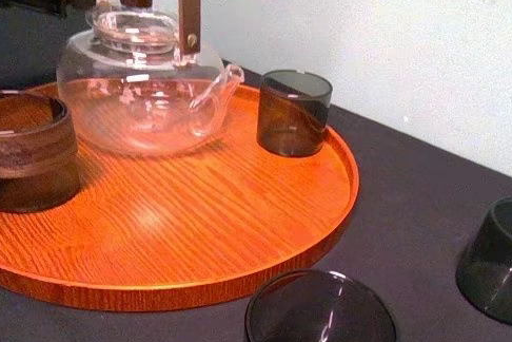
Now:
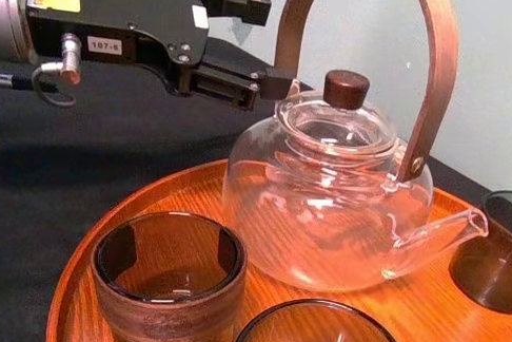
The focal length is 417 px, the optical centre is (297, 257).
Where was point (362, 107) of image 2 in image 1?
[153, 6]
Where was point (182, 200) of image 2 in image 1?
hidden
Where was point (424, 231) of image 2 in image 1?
[208, 90]
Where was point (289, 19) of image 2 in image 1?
out of view
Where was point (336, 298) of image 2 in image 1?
[164, 160]
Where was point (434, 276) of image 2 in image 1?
[246, 143]
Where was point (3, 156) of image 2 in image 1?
out of view
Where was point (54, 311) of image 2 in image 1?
out of view
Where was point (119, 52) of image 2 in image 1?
out of view
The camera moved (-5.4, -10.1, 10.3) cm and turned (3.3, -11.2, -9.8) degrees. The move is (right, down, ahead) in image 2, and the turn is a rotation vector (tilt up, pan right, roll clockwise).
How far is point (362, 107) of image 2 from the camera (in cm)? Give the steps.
Match in image 1: (153, 6)
Lens distortion: small
Corrected for the turn = (153, 6) rotated by (-3.3, 11.2, 9.8) degrees = (281, 33)
Parallax in x = 281 - 362 = -81 px
Pixels from centre = 281 - 297 = -16 px
Depth = (focal length · move right - pixels from centre · move ahead) / parallax = (417 · (-5.4) - (-16) · 10.3) / (-81) = (-2251.8 - (-164.8)) / (-81) = -2087 / (-81) = 25.8 cm
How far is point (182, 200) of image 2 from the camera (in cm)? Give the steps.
Match in image 1: hidden, so can't triangulate
Depth ≈ 33.5 cm
